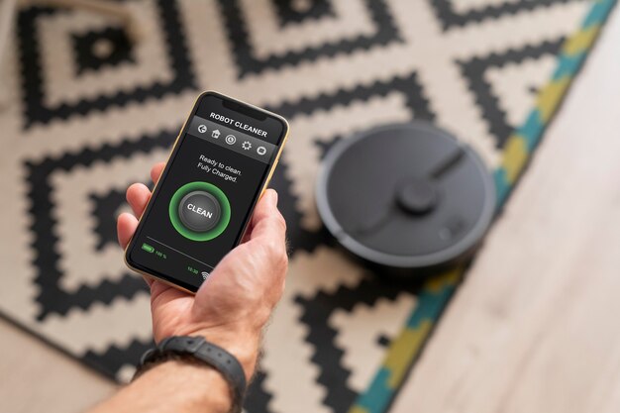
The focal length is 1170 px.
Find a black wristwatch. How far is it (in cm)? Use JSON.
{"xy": [202, 356], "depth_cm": 76.8}
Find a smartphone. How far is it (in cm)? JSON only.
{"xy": [206, 190], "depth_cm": 86.4}
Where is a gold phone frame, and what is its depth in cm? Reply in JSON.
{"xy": [166, 165], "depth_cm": 87.0}
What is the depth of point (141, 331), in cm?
120.9
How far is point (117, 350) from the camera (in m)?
1.199
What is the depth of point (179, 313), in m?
0.824
